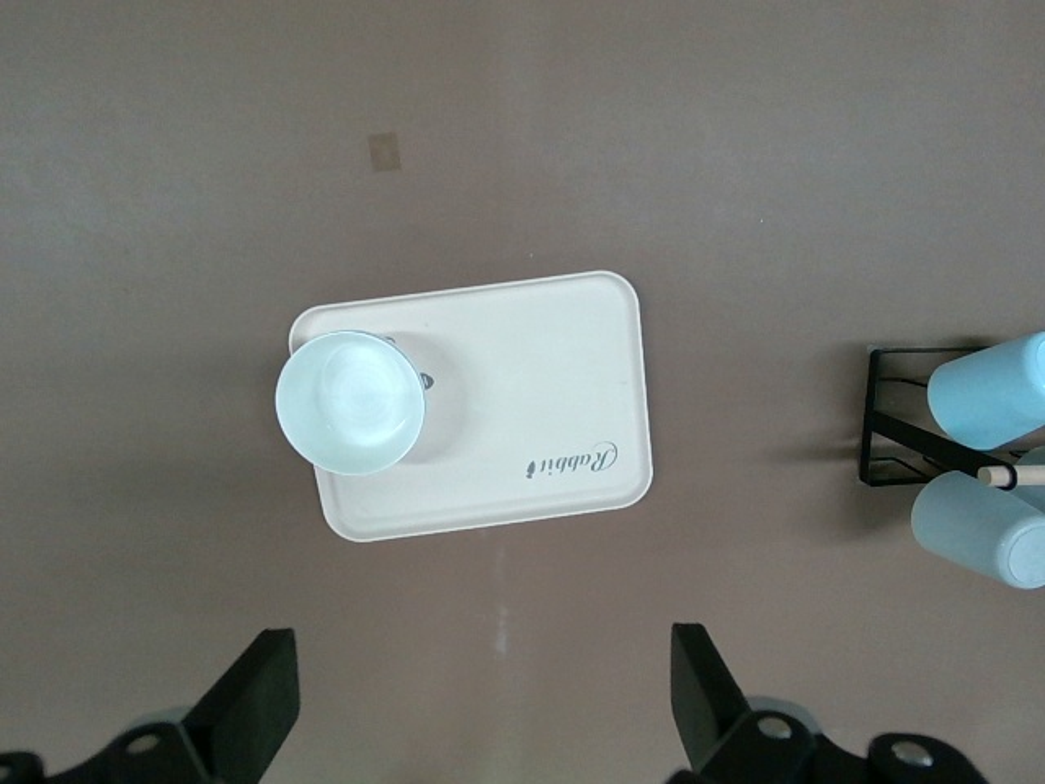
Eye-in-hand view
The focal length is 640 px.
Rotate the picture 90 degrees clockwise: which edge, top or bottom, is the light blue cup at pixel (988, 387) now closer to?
bottom

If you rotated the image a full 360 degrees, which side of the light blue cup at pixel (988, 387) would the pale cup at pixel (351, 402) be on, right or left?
left

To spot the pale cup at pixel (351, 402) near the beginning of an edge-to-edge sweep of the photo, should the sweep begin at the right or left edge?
left

